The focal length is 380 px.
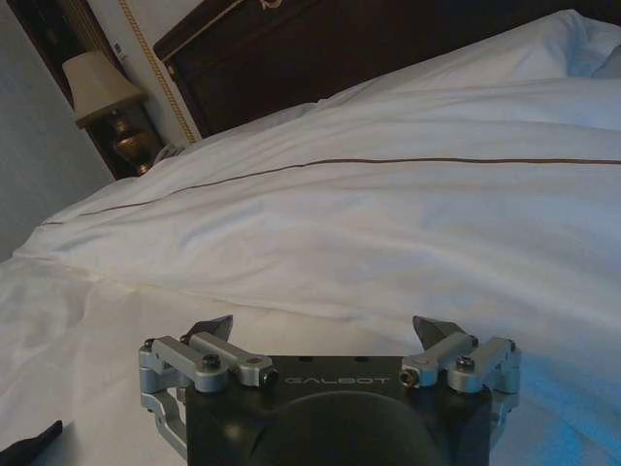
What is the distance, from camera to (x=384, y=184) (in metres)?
0.31

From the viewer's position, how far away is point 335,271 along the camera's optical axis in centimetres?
28.4

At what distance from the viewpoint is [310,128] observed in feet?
1.58

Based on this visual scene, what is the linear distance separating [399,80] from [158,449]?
959 millimetres

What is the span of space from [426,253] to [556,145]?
0.453 ft

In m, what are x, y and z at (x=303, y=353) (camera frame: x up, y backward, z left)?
(-0.082, -0.265, 0.001)

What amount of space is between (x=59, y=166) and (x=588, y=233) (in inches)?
141.94

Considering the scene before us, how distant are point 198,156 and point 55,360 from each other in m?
0.38

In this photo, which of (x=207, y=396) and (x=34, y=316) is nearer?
(x=207, y=396)

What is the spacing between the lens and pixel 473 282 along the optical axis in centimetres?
24.2

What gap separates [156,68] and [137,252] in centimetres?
188.5

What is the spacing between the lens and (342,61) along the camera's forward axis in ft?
4.31

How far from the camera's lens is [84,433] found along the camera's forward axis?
0.28 metres

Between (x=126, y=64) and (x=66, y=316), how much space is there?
215.4 centimetres

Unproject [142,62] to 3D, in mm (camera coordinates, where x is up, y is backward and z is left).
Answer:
(984, -2122, 920)

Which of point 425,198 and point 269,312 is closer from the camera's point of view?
point 425,198

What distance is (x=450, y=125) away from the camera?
1.169ft

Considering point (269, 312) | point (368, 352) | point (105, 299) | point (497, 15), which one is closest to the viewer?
point (368, 352)

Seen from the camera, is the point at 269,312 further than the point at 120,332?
No

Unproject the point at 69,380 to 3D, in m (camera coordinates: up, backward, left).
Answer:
(-0.135, -0.354, 0.222)

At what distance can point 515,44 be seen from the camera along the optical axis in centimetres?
72.4

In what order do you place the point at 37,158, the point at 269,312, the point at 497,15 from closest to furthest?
1. the point at 269,312
2. the point at 497,15
3. the point at 37,158

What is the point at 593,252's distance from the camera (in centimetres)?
22.0
